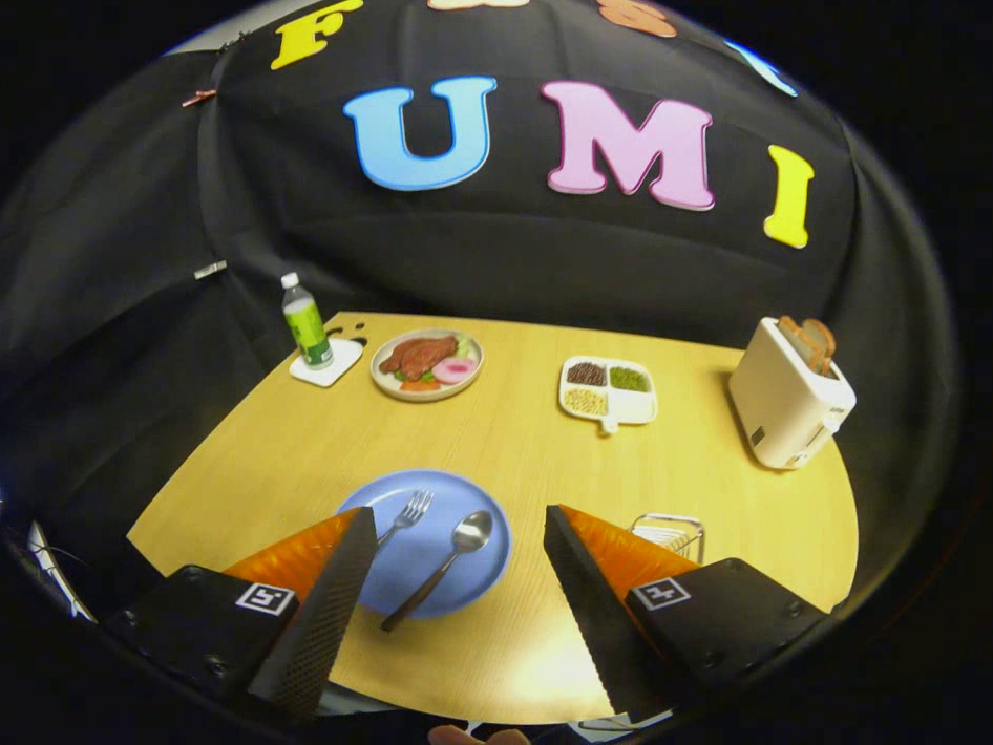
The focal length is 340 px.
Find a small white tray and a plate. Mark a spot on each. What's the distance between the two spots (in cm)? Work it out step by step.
Small white tray: pixel (634, 405), depth ≈ 48.6 cm
Plate: pixel (386, 381), depth ≈ 59.1 cm
Difference in the image plane ≈ 40.1 cm
Depth difference = 59.1 - 48.6 = 10.5 cm
Total distance = √(difference in the image plane² + depth difference²) = √(40.1² + 10.5²) = 41.5 cm
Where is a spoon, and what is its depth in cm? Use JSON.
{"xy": [470, 536], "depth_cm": 33.8}
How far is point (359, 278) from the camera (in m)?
0.82
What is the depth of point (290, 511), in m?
0.38
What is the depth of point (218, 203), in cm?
65.9
